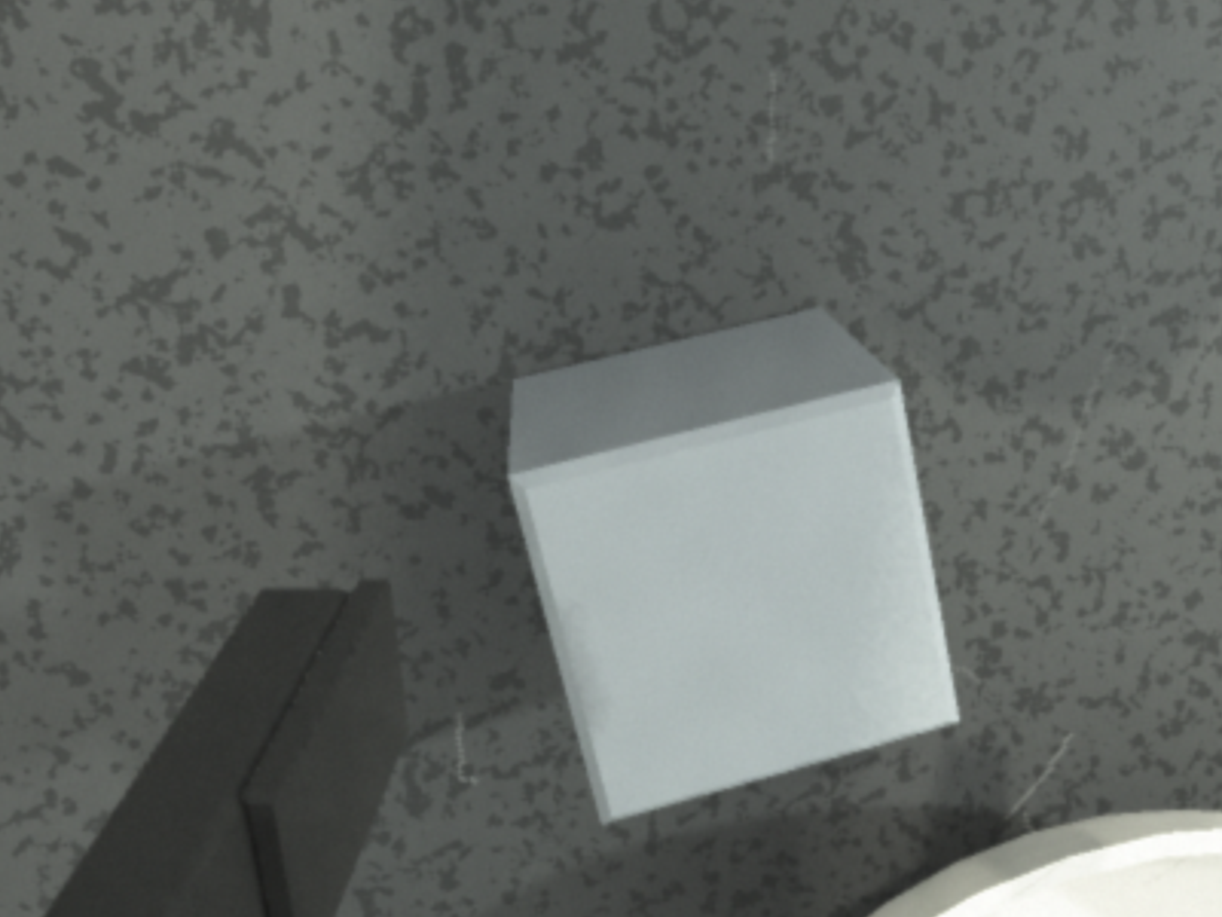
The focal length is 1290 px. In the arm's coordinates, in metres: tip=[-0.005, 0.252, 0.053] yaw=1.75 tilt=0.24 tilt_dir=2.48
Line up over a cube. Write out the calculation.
Cube: pixel (728, 557)
Going straight down, the gripper lands at: (755, 511)
Offset right in the picture ≈ -0.003 m
Offset up in the picture ≈ -0.005 m
Picture right, in the arm's axes = (cos(yaw), sin(yaw)) = (cos(1.75), sin(1.75)) = (-0.178, 0.984)
Picture up, in the arm's axes = (-sin(yaw), cos(yaw)) = (-0.984, -0.178)
Move = offset right × picture right + offset up × picture up = -0.003 × (-0.178, 0.984) + (-0.005) × (-0.984, -0.178) = (0.005, -0.002) m
Goal = tip + move = (-0.005, 0.252) + (0.005, -0.002) = (0.000, 0.250) m
Length of the move = √(0.005² + (-0.002)²) = 0.005 m
Already lined up (within 0.02 m)? 0.005 < 0.02, so yes
